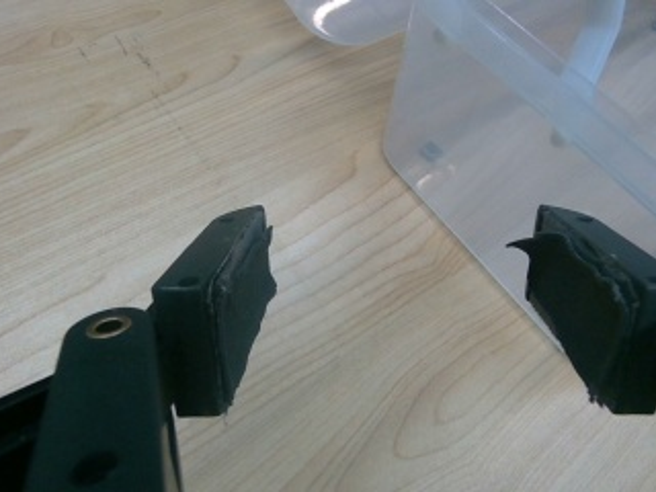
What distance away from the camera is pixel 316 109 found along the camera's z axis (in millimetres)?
254

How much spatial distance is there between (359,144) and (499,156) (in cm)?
9.3

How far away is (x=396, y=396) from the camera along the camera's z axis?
7.05 inches

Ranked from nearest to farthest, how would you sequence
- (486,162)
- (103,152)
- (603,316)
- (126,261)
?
(603,316) < (486,162) < (126,261) < (103,152)

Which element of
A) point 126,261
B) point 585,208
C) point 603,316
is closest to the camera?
point 603,316

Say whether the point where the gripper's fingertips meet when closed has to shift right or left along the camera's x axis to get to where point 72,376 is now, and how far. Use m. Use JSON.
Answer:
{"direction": "left", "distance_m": 0.055}

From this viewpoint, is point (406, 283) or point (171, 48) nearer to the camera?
point (406, 283)

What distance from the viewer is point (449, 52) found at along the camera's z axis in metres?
0.165

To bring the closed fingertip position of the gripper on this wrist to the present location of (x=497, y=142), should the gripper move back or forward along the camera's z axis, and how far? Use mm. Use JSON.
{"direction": "forward", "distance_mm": 52}

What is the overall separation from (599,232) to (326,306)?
12.7cm

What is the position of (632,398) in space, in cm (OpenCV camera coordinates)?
(5.4, 2.7, 7.4)

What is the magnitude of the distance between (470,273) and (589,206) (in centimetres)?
7.3

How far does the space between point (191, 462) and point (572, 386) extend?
0.158 m

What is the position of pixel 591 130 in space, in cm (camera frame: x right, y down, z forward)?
(7.9, -3.5, 12.5)

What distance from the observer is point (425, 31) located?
0.172m

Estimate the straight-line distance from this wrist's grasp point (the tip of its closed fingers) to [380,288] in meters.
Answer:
0.091

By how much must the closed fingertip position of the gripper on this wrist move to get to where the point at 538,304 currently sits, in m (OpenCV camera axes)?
(0.029, 0.006, -0.012)

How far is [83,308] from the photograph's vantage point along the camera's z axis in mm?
190

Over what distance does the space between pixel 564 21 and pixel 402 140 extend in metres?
0.212

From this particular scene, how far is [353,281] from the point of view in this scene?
20.3 centimetres

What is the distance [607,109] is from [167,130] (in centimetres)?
20.2

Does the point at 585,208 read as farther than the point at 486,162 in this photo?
No

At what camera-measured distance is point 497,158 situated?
6.62 inches

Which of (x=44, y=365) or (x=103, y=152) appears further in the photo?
(x=103, y=152)

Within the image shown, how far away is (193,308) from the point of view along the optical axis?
0.247 ft

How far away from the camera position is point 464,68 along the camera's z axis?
0.162 m

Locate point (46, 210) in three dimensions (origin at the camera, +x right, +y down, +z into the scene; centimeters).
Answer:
(-12.5, -1.6, 21.1)
